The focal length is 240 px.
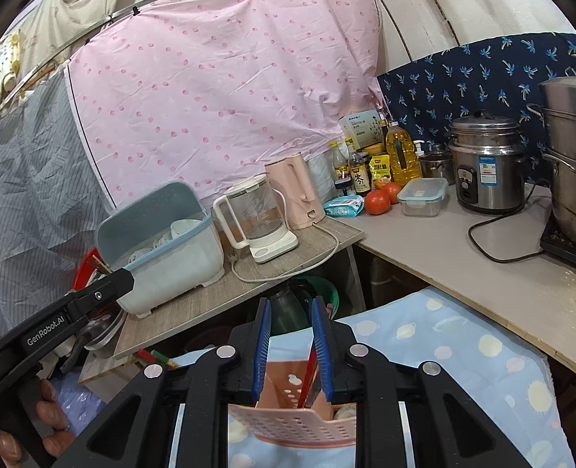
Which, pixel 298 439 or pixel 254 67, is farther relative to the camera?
pixel 254 67

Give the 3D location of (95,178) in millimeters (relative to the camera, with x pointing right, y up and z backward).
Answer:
(-715, 217, -666)

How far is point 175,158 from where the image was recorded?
0.768 m

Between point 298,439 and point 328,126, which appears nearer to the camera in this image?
point 298,439

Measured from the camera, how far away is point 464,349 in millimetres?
277

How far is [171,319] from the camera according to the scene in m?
0.570

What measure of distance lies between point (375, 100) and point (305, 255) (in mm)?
904

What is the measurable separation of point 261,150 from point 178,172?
0.326 meters

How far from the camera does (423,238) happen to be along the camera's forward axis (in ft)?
1.787

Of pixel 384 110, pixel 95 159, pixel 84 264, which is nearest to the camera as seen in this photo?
pixel 95 159

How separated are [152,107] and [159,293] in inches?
25.35

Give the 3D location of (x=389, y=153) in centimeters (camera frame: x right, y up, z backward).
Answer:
(36.9, 29.8, -78.7)

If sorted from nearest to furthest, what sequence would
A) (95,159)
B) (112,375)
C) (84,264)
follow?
1. (112,375)
2. (95,159)
3. (84,264)

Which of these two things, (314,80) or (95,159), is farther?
(314,80)

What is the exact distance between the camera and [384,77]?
89.7 centimetres

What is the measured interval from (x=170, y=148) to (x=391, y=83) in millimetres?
994

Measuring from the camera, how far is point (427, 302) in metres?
0.409

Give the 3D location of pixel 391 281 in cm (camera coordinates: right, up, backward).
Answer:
(37.6, -17.0, -80.2)

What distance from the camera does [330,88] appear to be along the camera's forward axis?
0.915 meters

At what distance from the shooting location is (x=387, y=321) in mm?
416

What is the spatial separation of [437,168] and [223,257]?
0.816m

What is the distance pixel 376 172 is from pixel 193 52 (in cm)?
86.3

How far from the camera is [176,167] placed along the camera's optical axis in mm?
780
